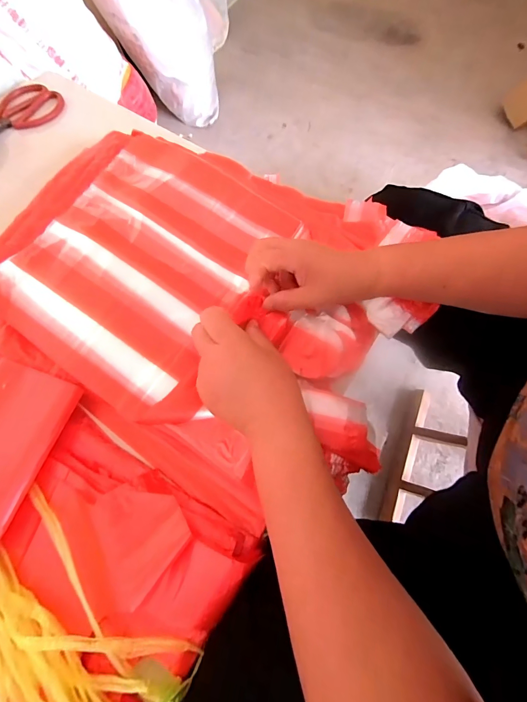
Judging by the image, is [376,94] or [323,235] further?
[376,94]

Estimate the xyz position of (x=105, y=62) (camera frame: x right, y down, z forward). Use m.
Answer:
(-0.422, -0.775, 0.780)

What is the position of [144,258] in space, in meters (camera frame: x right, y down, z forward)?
(-0.146, -0.116, 0.391)

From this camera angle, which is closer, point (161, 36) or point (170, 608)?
point (170, 608)

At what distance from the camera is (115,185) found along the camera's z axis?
16.31 inches

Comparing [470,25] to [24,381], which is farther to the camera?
[470,25]

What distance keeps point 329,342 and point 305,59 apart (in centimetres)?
144.8

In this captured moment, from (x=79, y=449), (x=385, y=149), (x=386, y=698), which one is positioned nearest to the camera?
(x=386, y=698)

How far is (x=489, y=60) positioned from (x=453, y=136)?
577 millimetres

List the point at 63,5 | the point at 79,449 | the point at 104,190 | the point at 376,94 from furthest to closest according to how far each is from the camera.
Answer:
the point at 376,94, the point at 63,5, the point at 104,190, the point at 79,449

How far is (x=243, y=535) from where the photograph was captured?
0.364 meters

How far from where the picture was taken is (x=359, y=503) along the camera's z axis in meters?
0.757

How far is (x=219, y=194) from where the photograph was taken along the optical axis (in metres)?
0.421

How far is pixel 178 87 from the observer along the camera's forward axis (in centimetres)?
98.3

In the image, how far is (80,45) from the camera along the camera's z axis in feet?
2.355

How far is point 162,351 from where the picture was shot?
1.218ft

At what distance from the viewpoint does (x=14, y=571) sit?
0.346 meters

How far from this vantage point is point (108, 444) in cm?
38.7

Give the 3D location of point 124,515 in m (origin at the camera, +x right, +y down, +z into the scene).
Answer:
(-0.138, 0.156, 0.350)

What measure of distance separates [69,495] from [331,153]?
1146mm

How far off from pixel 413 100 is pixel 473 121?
0.237 metres

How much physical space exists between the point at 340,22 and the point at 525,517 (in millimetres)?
1809

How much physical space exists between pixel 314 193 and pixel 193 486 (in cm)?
92.9
